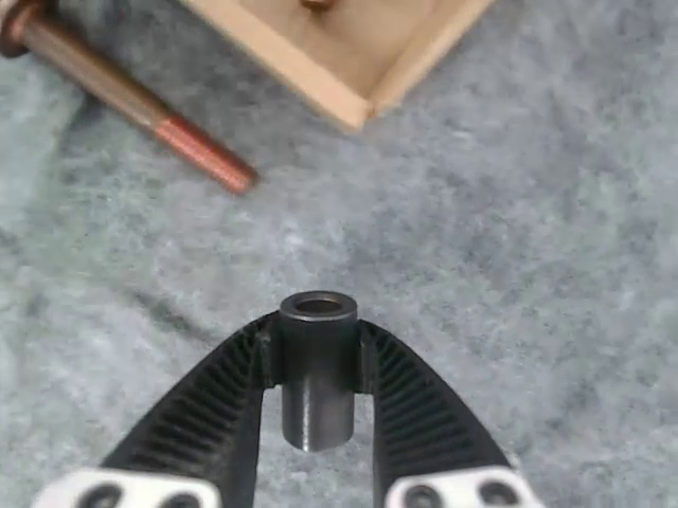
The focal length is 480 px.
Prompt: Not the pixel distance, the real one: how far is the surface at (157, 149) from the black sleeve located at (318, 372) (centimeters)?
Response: 8.0 centimeters

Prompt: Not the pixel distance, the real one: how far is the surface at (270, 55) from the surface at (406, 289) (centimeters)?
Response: 8.5 centimeters

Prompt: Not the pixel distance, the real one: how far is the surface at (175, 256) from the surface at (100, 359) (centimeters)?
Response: 4.0 centimeters

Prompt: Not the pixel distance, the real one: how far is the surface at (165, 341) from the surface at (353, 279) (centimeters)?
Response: 6.2 centimeters

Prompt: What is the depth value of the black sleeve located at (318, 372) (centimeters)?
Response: 11.5 centimeters

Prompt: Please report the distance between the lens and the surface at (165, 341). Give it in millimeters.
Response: 150 millimeters

